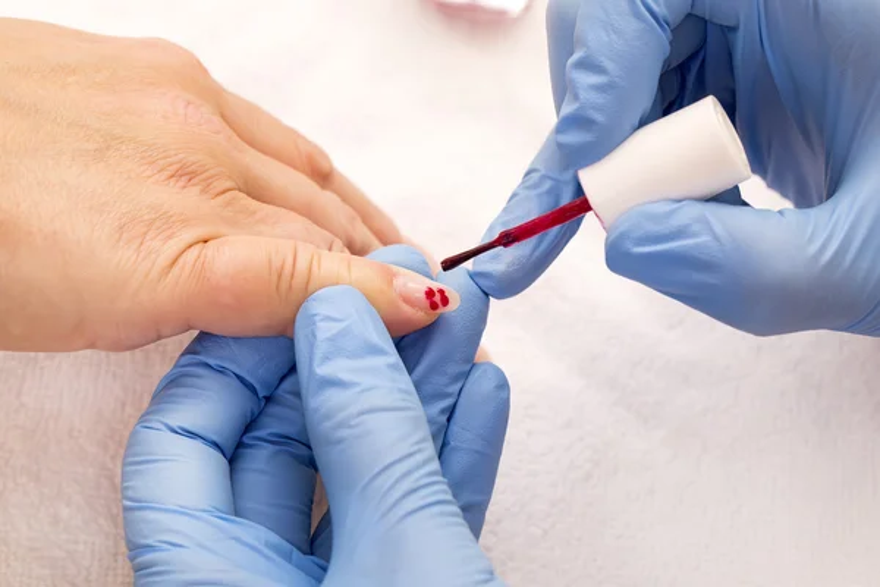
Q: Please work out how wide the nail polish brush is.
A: About 0.5 inches.
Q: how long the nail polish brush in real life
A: About 2.6 inches.
